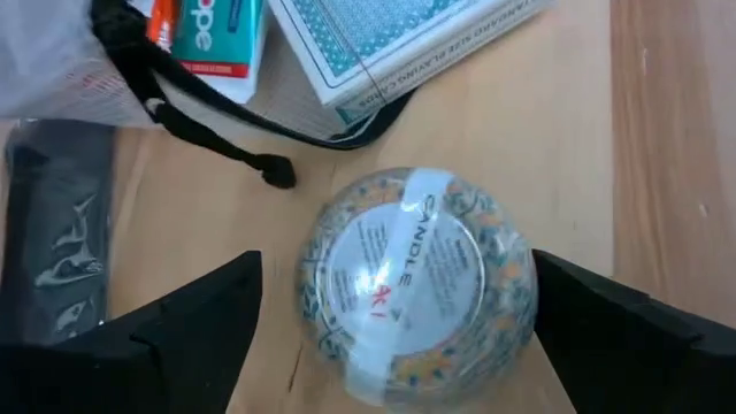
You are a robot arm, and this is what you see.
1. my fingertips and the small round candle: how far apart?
2.1 centimetres from the fingertips.
